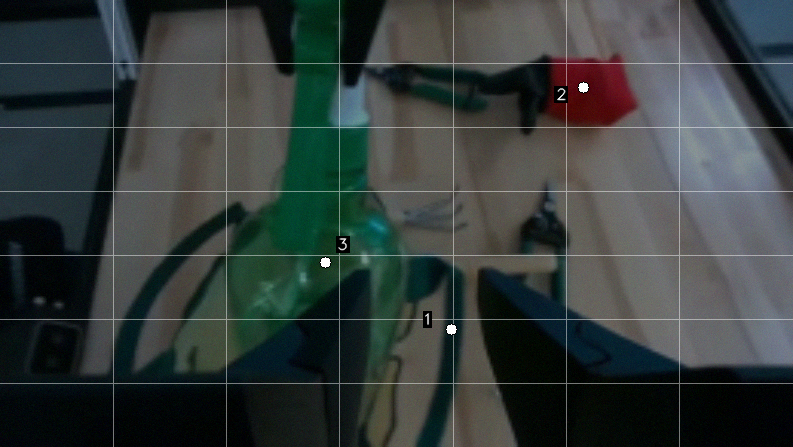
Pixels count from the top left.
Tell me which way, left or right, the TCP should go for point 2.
right
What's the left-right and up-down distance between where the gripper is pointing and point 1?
2.3cm to the right; 8.7cm down
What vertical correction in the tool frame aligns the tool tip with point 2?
3.8cm up
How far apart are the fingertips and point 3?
5.5cm
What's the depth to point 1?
23.7cm
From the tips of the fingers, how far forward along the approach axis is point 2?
34.9cm
